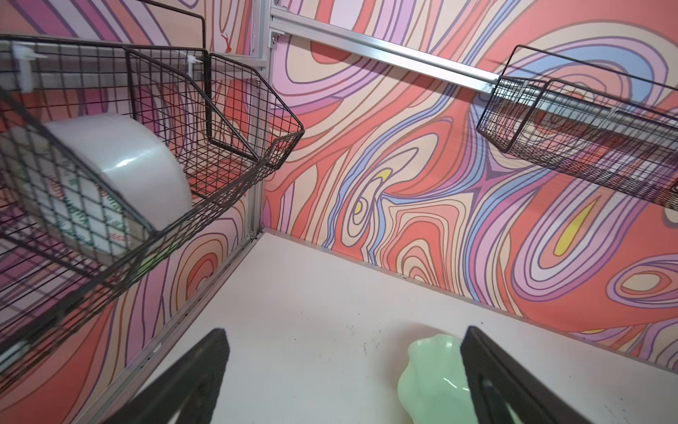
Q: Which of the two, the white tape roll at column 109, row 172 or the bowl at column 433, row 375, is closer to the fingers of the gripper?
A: white tape roll
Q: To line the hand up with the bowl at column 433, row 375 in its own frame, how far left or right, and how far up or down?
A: 0.166 m to the right, 0.345 m down
